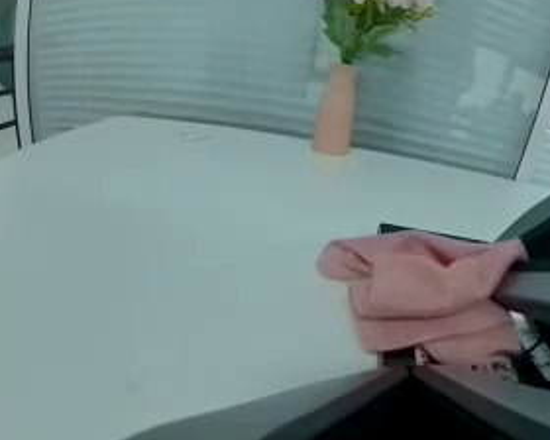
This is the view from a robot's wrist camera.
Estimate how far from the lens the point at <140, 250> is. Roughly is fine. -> The camera sees the point at <140, 250> at a depth of 20 centimetres.
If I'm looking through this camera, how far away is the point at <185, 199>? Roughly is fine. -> The range from the camera to the point at <185, 199> is 27 centimetres.
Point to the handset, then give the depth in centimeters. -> The camera can't see the handset from here.
